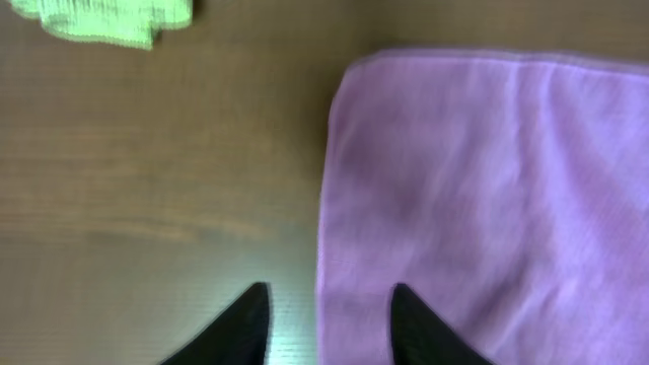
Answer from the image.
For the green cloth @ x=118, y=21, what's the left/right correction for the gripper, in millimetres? 141 left
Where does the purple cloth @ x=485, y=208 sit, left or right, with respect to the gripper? right
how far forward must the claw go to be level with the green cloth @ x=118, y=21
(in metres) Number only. 0.17
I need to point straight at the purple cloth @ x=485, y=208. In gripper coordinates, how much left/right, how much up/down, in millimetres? 119 right and 53 down
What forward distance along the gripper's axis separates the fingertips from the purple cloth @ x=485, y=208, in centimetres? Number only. 14
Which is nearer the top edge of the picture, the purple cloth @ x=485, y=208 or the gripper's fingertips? the purple cloth @ x=485, y=208
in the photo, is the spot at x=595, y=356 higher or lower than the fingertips lower
